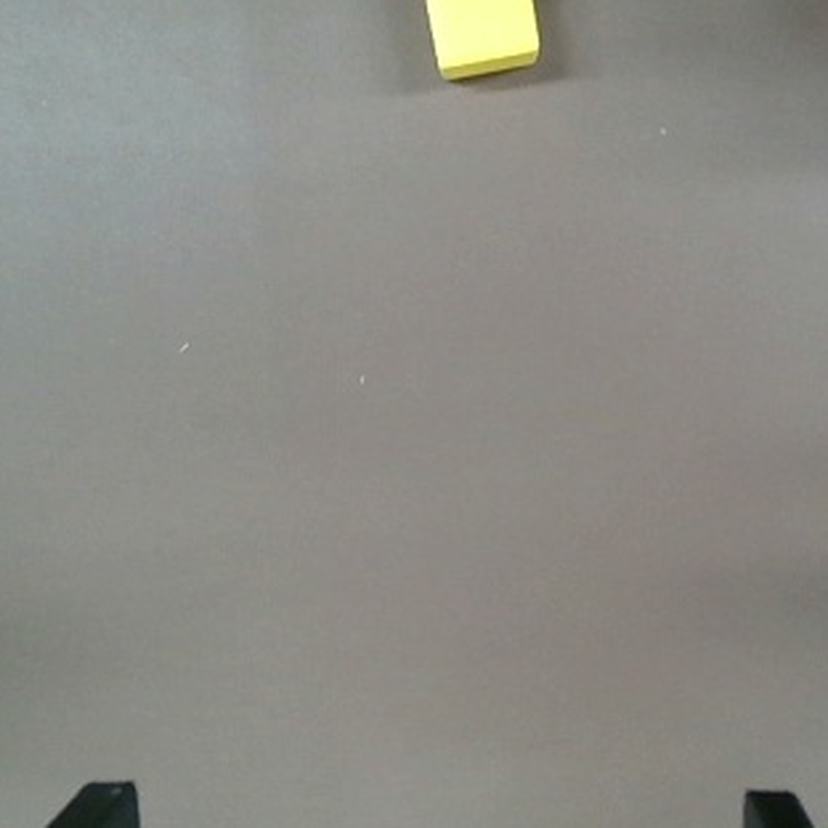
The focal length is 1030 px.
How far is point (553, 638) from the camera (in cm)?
60.6
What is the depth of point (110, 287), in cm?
55.8
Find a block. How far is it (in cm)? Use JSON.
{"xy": [481, 14], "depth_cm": 48.3}
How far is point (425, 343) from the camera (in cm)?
56.7
